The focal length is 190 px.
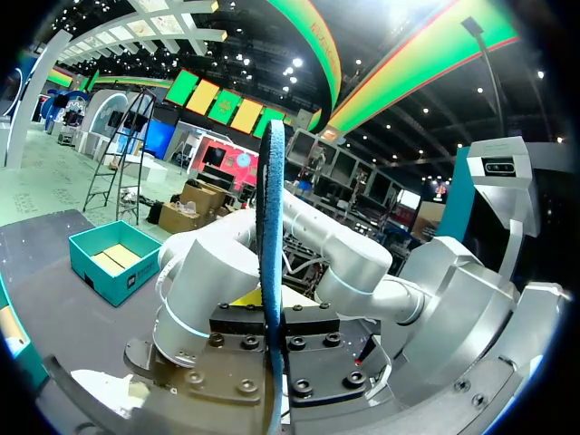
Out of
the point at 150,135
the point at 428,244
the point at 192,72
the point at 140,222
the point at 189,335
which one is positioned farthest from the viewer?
the point at 150,135

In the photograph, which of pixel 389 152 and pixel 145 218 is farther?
pixel 389 152

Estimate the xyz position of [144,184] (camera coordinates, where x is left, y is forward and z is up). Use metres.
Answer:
(3.579, 3.973, 0.835)

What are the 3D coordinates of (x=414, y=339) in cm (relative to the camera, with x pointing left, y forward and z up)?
(-33.3, 32.4, -31.1)

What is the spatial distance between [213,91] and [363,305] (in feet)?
27.099

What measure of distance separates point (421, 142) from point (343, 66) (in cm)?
372.0

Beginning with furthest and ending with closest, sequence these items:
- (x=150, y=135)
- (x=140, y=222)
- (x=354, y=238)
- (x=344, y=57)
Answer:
(x=150, y=135)
(x=344, y=57)
(x=140, y=222)
(x=354, y=238)

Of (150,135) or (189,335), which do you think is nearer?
(189,335)

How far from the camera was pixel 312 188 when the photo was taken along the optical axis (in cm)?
246.7

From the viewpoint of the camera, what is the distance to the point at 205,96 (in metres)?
6.077

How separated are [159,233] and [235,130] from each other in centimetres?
563.7

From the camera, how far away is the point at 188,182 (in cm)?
295.4

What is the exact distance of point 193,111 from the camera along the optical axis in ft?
20.270

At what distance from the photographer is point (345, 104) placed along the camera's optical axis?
15.658 feet

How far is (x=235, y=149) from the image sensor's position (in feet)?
21.624

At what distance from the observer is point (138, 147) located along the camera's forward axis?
15.948ft

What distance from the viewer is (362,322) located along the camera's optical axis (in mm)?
2434

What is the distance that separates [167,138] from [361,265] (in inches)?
329.33

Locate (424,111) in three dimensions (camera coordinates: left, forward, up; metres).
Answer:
(-4.078, 3.761, 3.047)

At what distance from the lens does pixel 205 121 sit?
6.579m

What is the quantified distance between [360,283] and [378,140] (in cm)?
772.1

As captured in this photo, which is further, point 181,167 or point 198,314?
point 181,167

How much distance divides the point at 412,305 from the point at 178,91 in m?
8.701
